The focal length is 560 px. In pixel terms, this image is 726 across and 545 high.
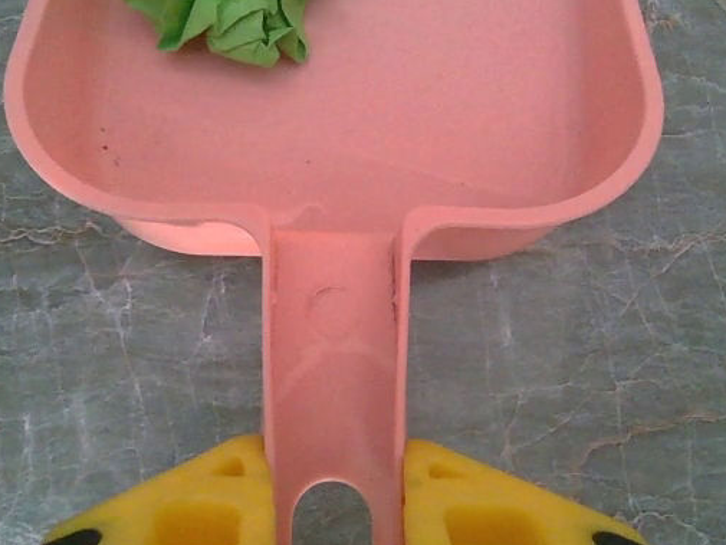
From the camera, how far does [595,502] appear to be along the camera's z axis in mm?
148

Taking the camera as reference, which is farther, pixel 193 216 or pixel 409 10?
pixel 409 10

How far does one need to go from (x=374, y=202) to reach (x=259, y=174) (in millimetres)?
29

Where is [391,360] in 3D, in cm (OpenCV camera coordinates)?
(0.5, 1.4, 9.3)

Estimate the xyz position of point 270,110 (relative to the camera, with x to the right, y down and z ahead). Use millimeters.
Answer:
(-23, -41, 141)

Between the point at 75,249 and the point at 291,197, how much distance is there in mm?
59

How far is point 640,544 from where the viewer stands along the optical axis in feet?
0.205

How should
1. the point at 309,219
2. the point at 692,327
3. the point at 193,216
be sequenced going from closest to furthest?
the point at 193,216 → the point at 309,219 → the point at 692,327

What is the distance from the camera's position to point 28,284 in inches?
5.56

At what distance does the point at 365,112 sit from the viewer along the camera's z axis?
0.472 ft

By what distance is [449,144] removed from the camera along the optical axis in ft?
0.473

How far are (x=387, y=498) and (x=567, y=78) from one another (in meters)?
0.117

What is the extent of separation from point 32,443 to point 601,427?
5.73 inches

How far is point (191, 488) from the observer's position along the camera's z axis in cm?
7.3

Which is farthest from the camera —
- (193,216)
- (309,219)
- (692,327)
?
(692,327)

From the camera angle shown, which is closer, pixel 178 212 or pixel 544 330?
pixel 178 212

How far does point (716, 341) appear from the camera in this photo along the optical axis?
0.157m

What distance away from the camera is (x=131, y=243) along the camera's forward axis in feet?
0.476

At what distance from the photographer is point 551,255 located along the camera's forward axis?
156 millimetres

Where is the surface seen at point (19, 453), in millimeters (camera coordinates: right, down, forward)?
(-85, 45, 136)

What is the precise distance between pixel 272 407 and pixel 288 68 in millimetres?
93

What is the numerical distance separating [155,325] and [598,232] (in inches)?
4.82
